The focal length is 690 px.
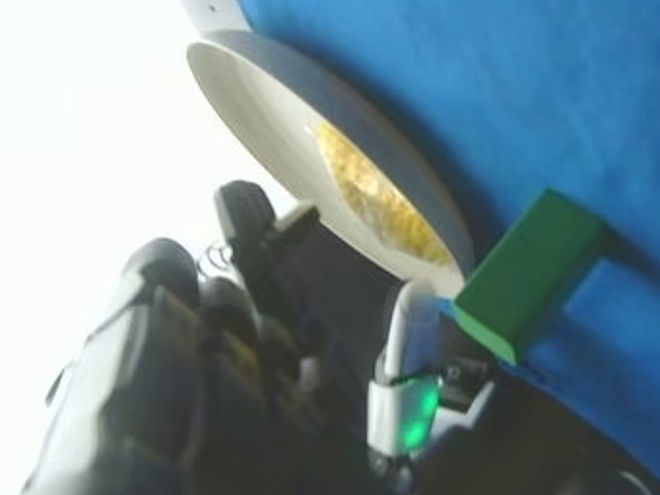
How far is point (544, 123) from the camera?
205 mm

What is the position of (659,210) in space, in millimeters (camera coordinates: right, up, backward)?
(99, 12, -193)

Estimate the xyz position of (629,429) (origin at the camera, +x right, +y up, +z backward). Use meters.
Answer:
(0.202, -0.123, -0.426)

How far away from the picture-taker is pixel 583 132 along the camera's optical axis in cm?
19.2

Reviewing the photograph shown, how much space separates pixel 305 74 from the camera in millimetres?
285

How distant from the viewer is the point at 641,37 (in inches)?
5.63

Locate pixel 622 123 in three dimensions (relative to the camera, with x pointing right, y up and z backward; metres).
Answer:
(0.077, 0.034, -0.174)

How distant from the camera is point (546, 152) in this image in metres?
0.22

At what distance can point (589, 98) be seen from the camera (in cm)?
17.7

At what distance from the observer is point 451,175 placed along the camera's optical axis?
0.30 meters

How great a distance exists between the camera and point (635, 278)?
24.4cm

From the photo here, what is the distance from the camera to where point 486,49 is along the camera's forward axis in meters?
0.20
